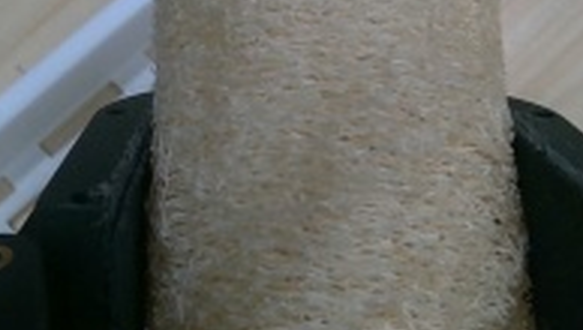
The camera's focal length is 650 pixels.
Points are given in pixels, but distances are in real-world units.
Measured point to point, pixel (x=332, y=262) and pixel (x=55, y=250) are 29 millimetres apart.
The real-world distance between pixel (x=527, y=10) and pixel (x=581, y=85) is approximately 22 millimetres.
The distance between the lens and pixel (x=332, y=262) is 59 millimetres.
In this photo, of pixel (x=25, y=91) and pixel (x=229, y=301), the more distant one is pixel (x=25, y=91).
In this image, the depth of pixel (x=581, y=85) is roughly 151 millimetres.
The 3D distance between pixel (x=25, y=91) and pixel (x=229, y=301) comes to 93 millimetres.
